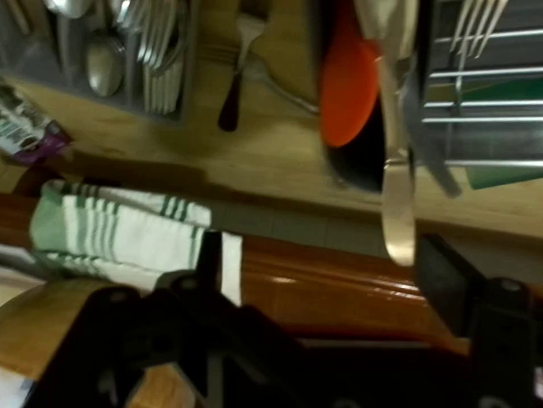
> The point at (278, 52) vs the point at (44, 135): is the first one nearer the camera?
yes
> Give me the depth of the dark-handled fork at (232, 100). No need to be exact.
45 centimetres
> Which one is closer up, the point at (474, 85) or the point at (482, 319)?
the point at (482, 319)
